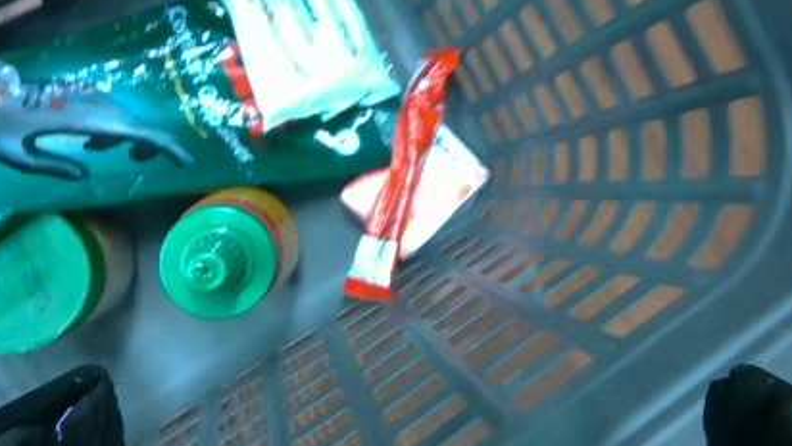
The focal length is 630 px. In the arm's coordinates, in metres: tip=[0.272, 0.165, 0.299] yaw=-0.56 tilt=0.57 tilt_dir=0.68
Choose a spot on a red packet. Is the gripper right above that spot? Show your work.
Red packet: pixel (368, 285)
Spot straight below the gripper: (323, 269)
Error right in the picture: about 0.021 m
Error up in the picture: about -0.006 m
Picture right, in the arm's axes = (cos(yaw), sin(yaw)) = (cos(-0.56), sin(-0.56)) = (0.847, -0.531)
Picture up, in the arm's axes = (-sin(yaw), cos(yaw)) = (0.531, 0.847)
Move = error right * picture right + error up * picture up = 0.021 * (0.847, -0.531) + (-0.006) * (0.531, 0.847) = (0.015, -0.016) m
Goal = tip + move = (0.272, 0.165) + (0.015, -0.016) = (0.287, 0.149) m
Distance to move = sqrt(0.015^2 + (-0.016)^2) = 0.022 m
Lined up (within 0.02 m)? 0.022 >= 0.02, so no
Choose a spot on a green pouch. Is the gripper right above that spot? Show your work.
Green pouch: pixel (102, 118)
Spot straight below the gripper: (323, 269)
Error right in the picture: about -0.117 m
Error up in the picture: about 0.080 m
Picture right, in the arm's axes = (cos(yaw), sin(yaw)) = (cos(-0.56), sin(-0.56)) = (0.847, -0.531)
Picture up, in the arm's axes = (-sin(yaw), cos(yaw)) = (0.531, 0.847)
Move = error right * picture right + error up * picture up = -0.117 * (0.847, -0.531) + 0.080 * (0.531, 0.847) = (-0.057, 0.130) m
Goal = tip + move = (0.272, 0.165) + (-0.057, 0.130) = (0.215, 0.295) m
Distance to move = sqrt((-0.057)^2 + 0.130^2) = 0.142 m
Lined up (within 0.02 m)? 0.142 >= 0.02, so no
